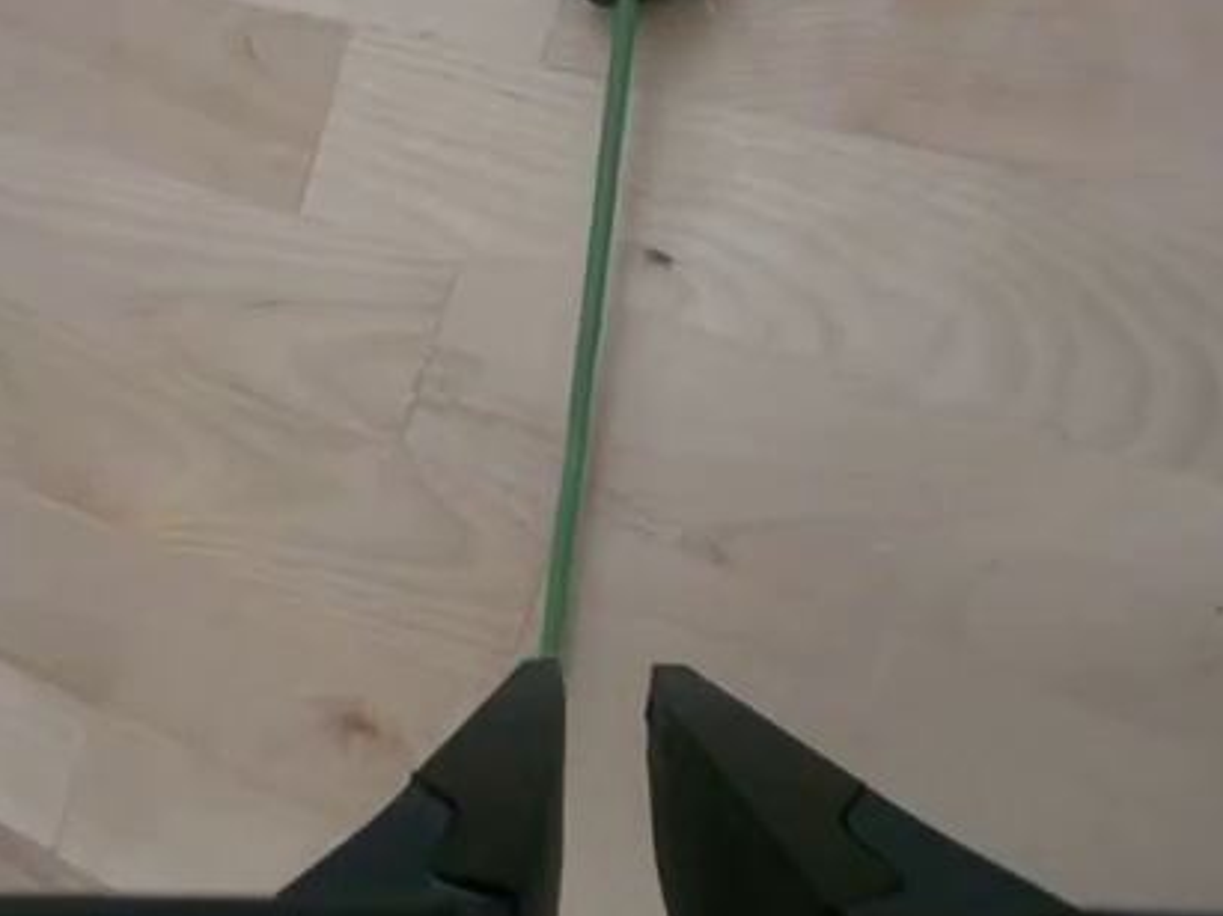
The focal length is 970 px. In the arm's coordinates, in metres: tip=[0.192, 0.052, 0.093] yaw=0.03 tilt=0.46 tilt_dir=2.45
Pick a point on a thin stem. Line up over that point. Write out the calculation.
Thin stem: at (587, 346)
Spot straight below the gripper: (739, 589)
Offset right in the picture ~ -0.034 m
Offset up in the picture ~ 0.054 m
Picture right, in the arm's axes = (cos(yaw), sin(yaw)) = (cos(0.03), sin(0.03)) = (1.000, 0.030)
Picture up, in the arm's axes = (-sin(yaw), cos(yaw)) = (-0.030, 1.000)
Move = offset right * picture right + offset up * picture up = -0.034 * (1.000, 0.030) + 0.054 * (-0.030, 1.000) = (-0.036, 0.053) m
Target = tip + move = (0.192, 0.052) + (-0.036, 0.053) = (0.156, 0.105) m
Length of the move = sqrt((-0.036)**2 + 0.053**2) = 0.064 m
Lined up already (within 0.02 m)? 0.064 >= 0.02, so no
